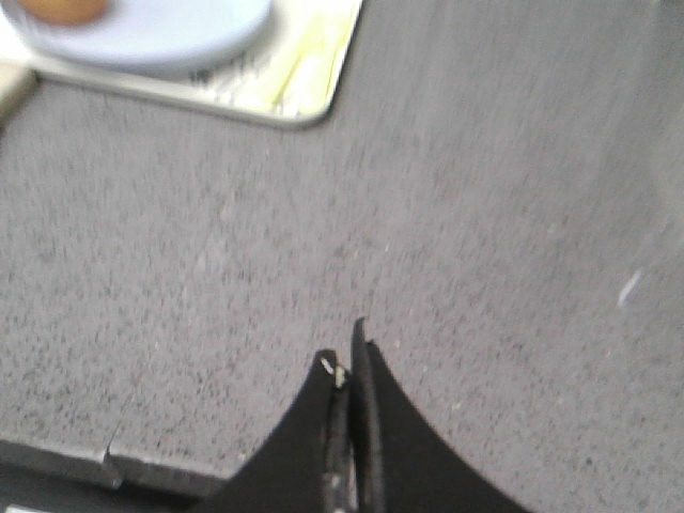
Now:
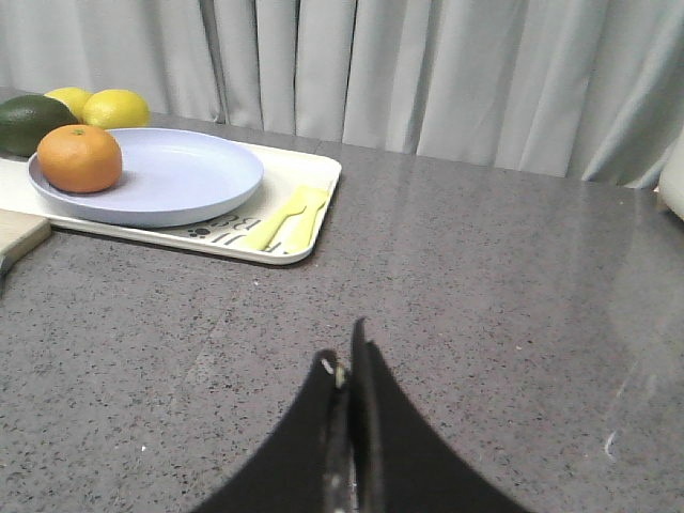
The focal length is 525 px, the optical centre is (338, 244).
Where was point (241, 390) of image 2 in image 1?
[253, 280]
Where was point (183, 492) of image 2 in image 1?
[198, 391]
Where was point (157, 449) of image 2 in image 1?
[170, 346]
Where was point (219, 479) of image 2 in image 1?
[234, 376]
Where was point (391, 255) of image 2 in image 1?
[420, 110]
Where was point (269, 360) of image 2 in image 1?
[283, 246]
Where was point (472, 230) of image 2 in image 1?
[517, 72]
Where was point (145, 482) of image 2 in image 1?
[160, 381]
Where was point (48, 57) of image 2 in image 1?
out of view
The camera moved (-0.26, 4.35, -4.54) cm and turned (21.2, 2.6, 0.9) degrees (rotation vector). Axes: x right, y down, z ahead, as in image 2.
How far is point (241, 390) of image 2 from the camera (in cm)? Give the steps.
Match in image 1: (253, 280)
Lens distortion: small
Without the rotation = (253, 280) rotated by (-21.2, -2.6, -0.9) degrees = (220, 493)
Disparity in y = 493 - 390 = 103 px
Pixels from centre = 493 - 244 = 249 px
Depth = (focal length * move down - pixels from centre * move ahead) / disparity = (525 * 4.35 - 249 * (-4.54)) / 103 = (2283.75 - (-1130.46)) / 103 = 3414.21 / 103 = 33.1 cm
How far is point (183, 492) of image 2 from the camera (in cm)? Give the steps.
Match in image 1: (198, 391)
Lens distortion: small
Without the rotation = (198, 391) rotated by (-21.2, -2.6, -0.9) degrees = (145, 645)
Disparity in y = 645 - 492 = 153 px
Pixels from centre = 645 - 244 = 401 px
Depth = (focal length * move down - pixels from centre * move ahead) / disparity = (525 * 4.35 - 401 * (-4.54)) / 153 = (2283.75 - (-1820.54)) / 153 = 4104.29 / 153 = 26.8 cm
